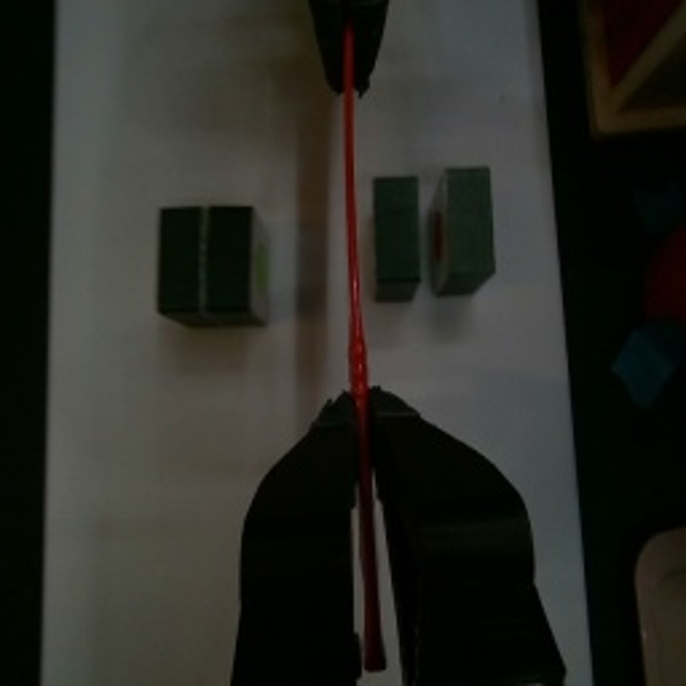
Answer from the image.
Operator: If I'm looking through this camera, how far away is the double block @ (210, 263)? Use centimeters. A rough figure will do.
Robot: 17 cm or so.
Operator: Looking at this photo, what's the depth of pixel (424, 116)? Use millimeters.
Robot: It's 220 mm away.
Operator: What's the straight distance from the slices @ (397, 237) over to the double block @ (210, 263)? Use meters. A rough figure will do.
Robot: The distance is about 0.08 m.
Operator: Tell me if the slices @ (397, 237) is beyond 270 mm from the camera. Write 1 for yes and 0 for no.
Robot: 0
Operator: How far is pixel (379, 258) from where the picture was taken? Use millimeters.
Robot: That's 179 mm.
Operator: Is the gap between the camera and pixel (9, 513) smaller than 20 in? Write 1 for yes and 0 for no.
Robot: 1
